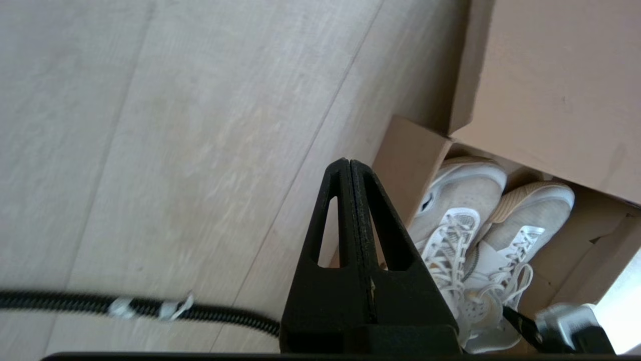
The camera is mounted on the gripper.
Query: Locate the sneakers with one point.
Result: (466, 200)
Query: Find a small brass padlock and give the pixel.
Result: not in this picture
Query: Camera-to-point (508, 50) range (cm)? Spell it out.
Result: twenty-nine centimetres
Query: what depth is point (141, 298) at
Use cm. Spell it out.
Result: forty-three centimetres
